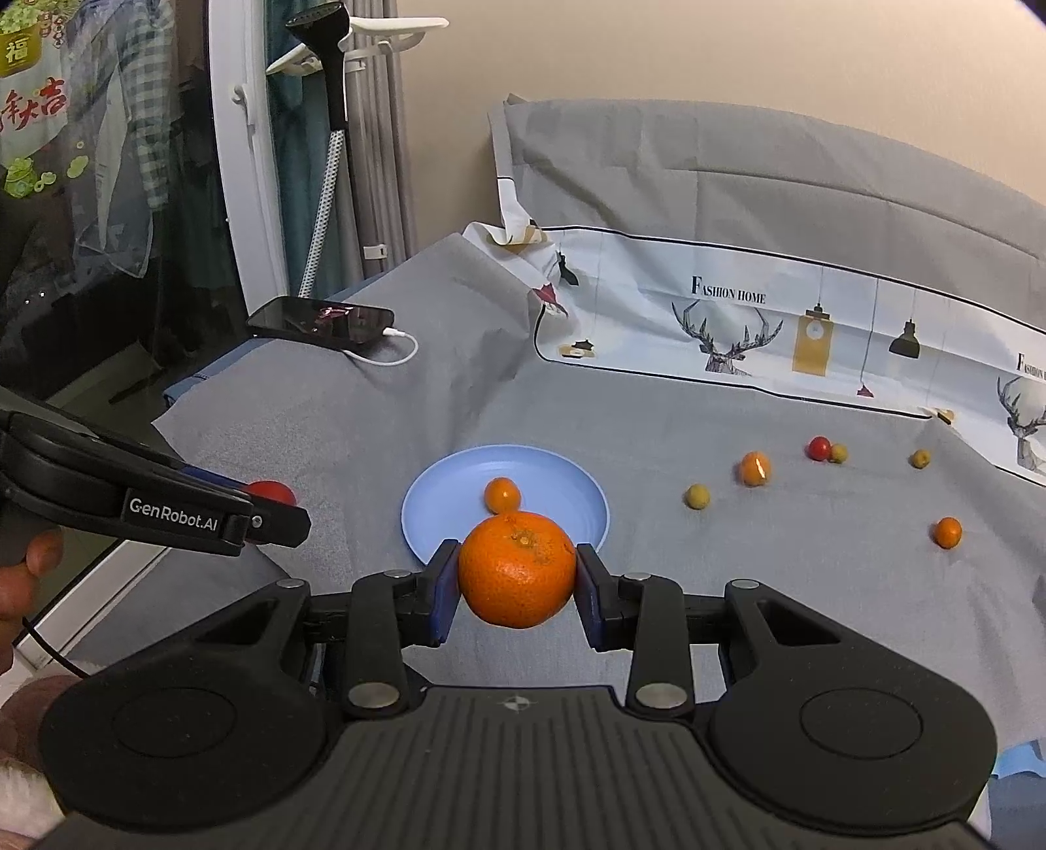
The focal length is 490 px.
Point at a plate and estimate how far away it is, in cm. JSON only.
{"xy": [444, 490], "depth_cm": 51.6}
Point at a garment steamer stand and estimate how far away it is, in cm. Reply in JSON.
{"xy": [335, 93], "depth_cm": 69.9}
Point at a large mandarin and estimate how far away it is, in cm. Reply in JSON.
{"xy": [516, 568], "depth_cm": 12.1}
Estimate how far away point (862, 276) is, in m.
0.61
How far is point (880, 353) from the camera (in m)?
0.64
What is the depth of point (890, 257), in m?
0.57
